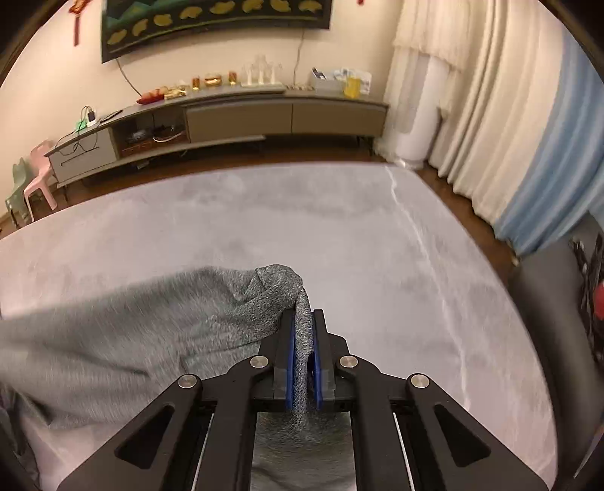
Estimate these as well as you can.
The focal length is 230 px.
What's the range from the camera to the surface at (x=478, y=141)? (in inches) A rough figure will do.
The camera is 40 inches from the surface at (x=478, y=141).
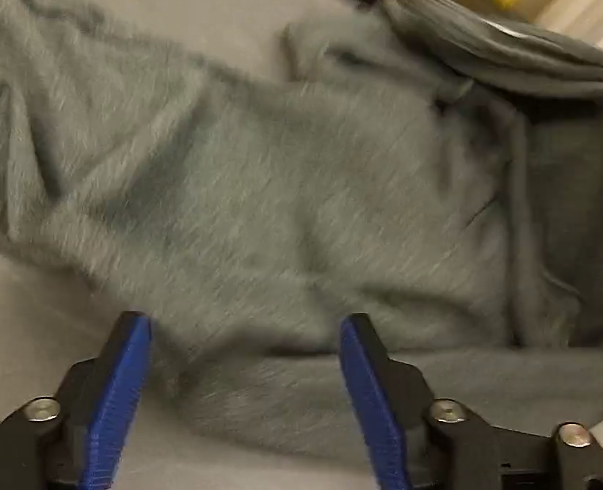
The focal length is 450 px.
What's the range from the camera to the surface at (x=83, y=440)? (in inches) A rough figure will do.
The camera is 3 inches from the surface at (x=83, y=440).
